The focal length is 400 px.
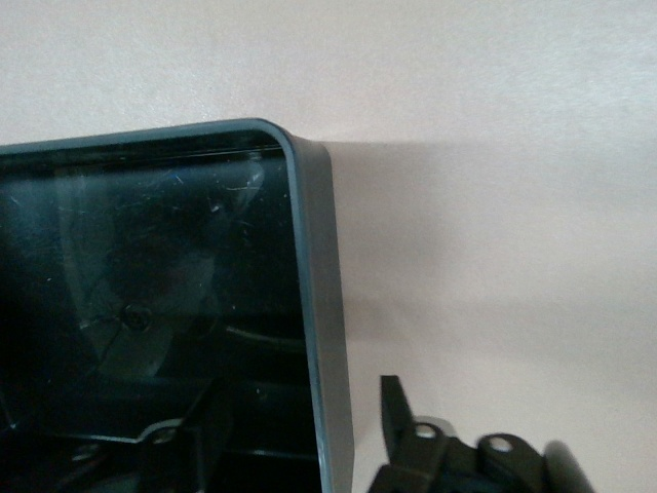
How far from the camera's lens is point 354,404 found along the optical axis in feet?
0.85

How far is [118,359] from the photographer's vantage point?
0.28 metres

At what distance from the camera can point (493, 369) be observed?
0.775 ft

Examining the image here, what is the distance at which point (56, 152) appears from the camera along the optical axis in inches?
6.01

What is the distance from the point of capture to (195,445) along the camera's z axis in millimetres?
116

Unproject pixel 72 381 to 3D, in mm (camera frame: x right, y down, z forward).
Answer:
(-190, 98, 289)

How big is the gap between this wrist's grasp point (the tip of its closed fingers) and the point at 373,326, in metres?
0.09

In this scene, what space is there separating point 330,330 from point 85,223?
0.596 ft

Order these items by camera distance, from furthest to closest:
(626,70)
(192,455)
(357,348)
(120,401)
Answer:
(120,401), (357,348), (626,70), (192,455)

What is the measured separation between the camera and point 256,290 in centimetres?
23.9

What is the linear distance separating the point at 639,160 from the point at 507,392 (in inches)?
5.70

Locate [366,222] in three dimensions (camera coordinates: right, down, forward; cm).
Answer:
(2.0, -1.5, 22.7)

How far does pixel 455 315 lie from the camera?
0.761ft

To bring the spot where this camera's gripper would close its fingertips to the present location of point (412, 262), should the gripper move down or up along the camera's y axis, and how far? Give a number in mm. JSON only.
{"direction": "up", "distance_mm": 52}

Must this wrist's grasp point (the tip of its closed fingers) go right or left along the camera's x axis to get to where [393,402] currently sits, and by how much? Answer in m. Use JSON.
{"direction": "right", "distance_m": 0.032}

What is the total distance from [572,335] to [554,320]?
0.042 feet

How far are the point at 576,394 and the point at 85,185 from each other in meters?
0.32

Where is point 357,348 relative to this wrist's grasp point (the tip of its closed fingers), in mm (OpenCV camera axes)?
(28, 3, 86)

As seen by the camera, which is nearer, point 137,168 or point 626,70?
point 626,70

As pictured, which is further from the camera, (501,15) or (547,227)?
(547,227)

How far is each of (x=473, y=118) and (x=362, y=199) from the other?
0.232 ft

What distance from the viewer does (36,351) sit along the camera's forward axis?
11.35 inches

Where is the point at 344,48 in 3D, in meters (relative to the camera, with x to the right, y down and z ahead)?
(0.007, -0.103, 0.204)

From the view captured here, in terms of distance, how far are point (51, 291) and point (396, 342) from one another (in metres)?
0.24

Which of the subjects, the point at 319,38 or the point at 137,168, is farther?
the point at 137,168

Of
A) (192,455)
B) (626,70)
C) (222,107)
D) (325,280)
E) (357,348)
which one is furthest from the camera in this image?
(357,348)

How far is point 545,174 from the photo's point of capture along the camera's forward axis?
0.20 metres
